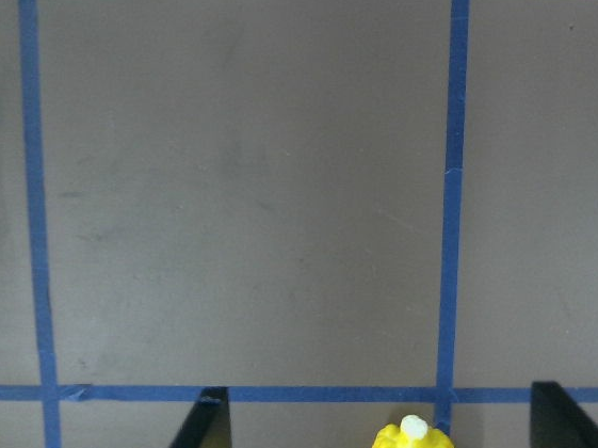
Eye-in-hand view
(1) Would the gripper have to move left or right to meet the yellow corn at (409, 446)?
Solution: right
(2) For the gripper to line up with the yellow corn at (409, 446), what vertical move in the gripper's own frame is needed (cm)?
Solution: 7.6 down
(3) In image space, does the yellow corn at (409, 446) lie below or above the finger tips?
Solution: below
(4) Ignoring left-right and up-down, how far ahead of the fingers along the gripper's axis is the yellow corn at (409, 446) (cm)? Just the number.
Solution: 9.9
